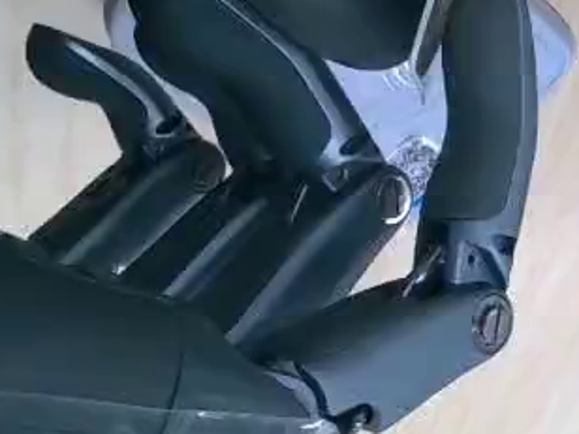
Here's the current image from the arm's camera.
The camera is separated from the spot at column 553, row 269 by 14 inches.
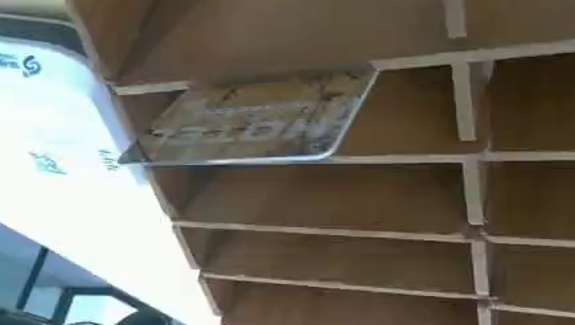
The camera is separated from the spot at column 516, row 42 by 5 inches.
